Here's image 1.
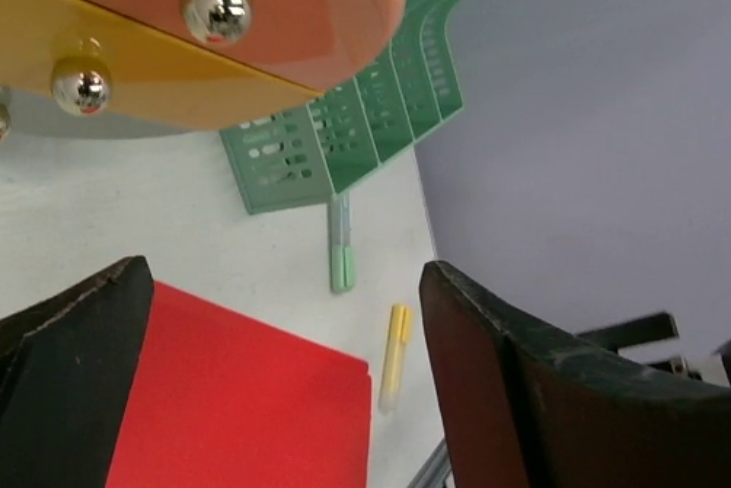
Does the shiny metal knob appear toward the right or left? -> left
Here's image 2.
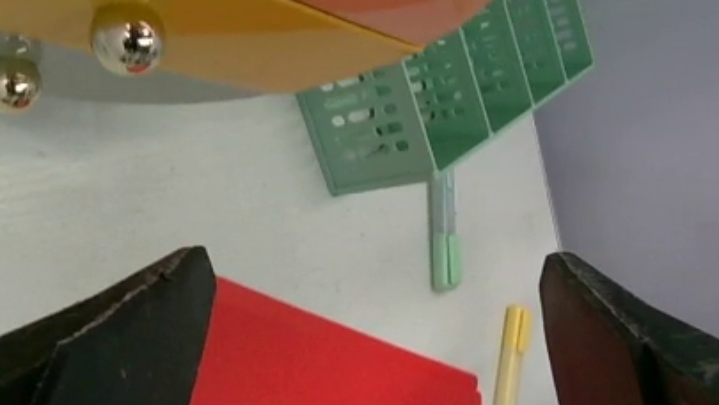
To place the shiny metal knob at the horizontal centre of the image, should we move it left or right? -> right
